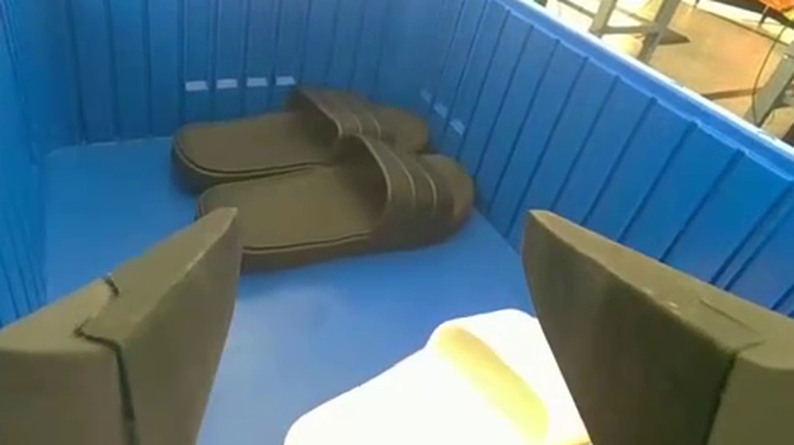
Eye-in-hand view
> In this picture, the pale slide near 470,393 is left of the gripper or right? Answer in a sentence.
The pale slide near 470,393 is positioned to the gripper's right.
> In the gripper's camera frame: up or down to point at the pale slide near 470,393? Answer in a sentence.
Aiming the end effector at the pale slide near 470,393 requires, in the camera image, a move down.
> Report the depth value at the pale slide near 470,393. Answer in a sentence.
Along the camera's viewing axis, the pale slide near 470,393 is 34.1 cm out.
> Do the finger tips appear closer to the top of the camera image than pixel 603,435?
Yes.
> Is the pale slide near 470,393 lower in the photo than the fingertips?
Yes.
